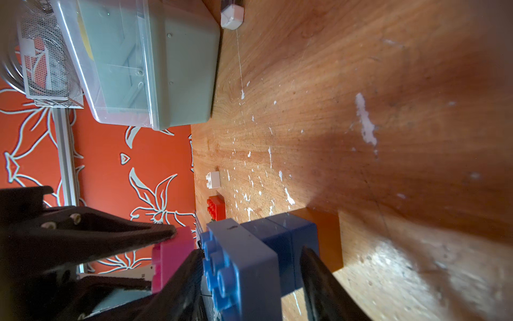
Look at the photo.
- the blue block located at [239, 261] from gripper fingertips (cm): 2
